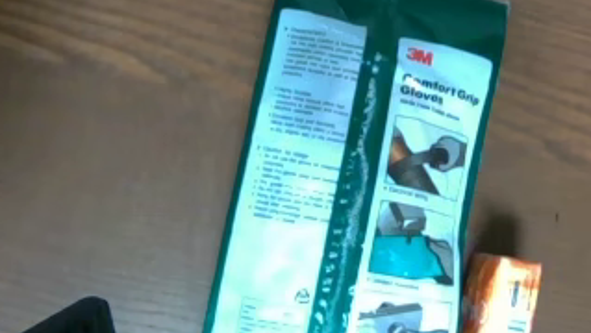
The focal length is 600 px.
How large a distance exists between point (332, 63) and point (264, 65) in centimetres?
3.8

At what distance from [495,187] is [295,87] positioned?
0.474ft

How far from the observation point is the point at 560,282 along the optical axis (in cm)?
36.7

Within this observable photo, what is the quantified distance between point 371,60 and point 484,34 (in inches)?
2.89

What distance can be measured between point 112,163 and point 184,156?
4.2 centimetres

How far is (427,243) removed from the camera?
32.3 cm

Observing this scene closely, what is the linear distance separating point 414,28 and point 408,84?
0.034m

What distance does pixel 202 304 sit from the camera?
1.193 ft

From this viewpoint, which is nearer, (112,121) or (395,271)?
(395,271)

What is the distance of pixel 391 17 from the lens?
0.337 m

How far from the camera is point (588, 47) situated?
381 millimetres

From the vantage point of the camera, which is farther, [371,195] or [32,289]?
[32,289]

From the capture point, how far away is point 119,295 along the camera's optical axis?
36.3 cm

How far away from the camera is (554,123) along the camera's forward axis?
1.234 feet

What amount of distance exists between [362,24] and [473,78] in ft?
0.236

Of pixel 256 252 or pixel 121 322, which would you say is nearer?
pixel 256 252

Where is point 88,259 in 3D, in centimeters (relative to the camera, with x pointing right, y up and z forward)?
(-11.7, -5.3, 36.4)

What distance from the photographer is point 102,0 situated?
377 millimetres

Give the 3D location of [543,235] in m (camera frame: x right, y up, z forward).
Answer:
(0.157, -0.044, 0.370)

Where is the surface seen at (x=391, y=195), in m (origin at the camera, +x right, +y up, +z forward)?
(0.052, -0.015, 0.322)

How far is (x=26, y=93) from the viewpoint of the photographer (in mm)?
372
